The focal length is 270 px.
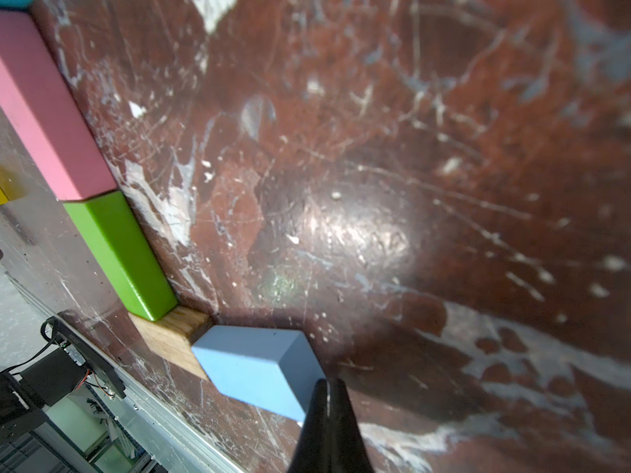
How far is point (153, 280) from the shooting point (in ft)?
0.449

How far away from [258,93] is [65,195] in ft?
0.368

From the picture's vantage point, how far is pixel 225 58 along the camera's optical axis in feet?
0.212

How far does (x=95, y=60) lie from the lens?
0.301 feet

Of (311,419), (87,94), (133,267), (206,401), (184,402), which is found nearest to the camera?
(311,419)

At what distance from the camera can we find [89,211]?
0.379 feet

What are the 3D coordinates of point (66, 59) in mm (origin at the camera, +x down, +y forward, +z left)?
(-60, 101, 90)

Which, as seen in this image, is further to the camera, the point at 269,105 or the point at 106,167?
the point at 106,167

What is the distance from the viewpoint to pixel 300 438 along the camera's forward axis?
6.8 cm

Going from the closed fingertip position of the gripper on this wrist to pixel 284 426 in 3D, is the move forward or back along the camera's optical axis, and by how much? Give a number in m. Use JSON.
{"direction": "forward", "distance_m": 0.056}

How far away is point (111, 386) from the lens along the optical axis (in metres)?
0.412

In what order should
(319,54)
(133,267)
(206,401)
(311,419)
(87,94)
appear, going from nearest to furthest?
(319,54) → (311,419) → (87,94) → (133,267) → (206,401)

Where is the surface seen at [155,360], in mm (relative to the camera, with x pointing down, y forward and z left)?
(101, 240, 139)

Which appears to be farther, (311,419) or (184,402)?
(184,402)

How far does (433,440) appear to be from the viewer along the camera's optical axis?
86mm

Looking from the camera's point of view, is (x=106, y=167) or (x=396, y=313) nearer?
(x=396, y=313)

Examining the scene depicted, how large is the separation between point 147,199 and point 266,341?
0.245ft

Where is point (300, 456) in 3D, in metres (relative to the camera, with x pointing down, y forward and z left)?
(0.048, 0.062, 0.003)

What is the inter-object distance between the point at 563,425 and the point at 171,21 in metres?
0.131

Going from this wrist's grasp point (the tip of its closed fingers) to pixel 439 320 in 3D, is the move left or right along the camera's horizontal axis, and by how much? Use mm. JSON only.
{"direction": "right", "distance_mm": 26}

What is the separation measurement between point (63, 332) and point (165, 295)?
1.496 ft

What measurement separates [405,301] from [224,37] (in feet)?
0.240

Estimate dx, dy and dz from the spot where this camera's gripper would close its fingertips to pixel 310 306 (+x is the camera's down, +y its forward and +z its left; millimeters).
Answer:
(-29, -5, 7)

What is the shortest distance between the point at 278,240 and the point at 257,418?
5.44 inches

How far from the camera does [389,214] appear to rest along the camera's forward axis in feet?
0.195

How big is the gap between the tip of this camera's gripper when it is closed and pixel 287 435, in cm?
8.5

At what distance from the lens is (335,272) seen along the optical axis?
0.251 ft
